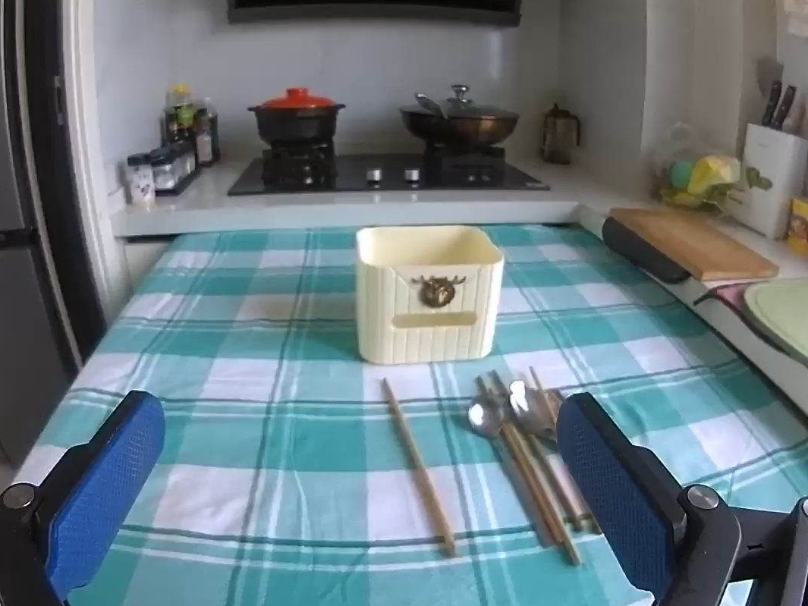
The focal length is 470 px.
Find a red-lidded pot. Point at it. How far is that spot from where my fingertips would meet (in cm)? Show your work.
Where the fingertips would meet: at (357, 384), depth ≈ 13.1 cm
Red-lidded pot: at (300, 117), depth ≈ 108.8 cm
Forward = object depth − fingertip depth = 108.8 − 13.1 = 95.7 cm
Right of the fingertips ≈ -13.7 cm
Down from the fingertips ≈ -38.4 cm
Straight-line distance = √(forward² + right² + down²) = √(95.7² + (-13.7)² + (-38.4)²) = 104.0 cm
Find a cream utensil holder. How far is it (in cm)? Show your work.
Location: (427, 282)
Opposite edges: (356, 296), (498, 294)
Size in the image = √((498 − 356)² + (296 − 294)²) = 142 px
Real size ≈ 15.8 cm
Distance = focal length × real size ÷ size in the image = 470 × 15.8 ÷ 142 = 52.3 cm
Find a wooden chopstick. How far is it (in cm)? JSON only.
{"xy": [431, 501], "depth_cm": 34.9}
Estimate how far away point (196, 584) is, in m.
0.267
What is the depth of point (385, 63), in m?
1.371
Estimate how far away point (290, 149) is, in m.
1.143
